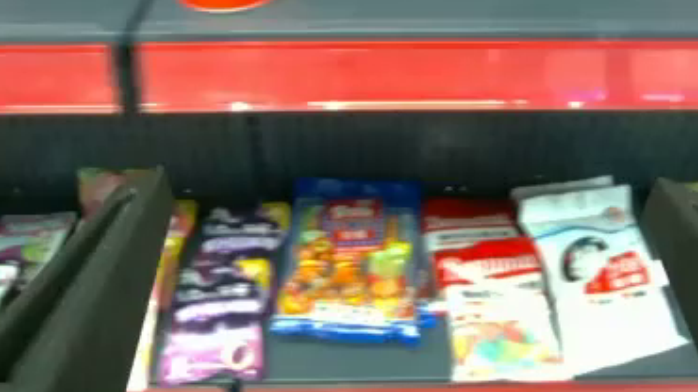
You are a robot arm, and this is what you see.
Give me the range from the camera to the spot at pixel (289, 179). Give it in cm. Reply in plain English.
The camera is 82.8 cm from the spot at pixel (289, 179).
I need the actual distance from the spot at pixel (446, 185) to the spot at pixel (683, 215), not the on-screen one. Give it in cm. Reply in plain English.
Approximately 73.0 cm.
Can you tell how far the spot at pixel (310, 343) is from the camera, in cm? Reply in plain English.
Approximately 66.7 cm.
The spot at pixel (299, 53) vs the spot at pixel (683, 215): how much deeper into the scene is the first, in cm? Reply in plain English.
Around 24.5 cm deeper.
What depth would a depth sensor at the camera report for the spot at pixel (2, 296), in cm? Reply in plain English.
Somewhere near 70.5 cm.
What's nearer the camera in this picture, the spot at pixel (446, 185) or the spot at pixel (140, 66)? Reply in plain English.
The spot at pixel (140, 66) is closer to the camera.
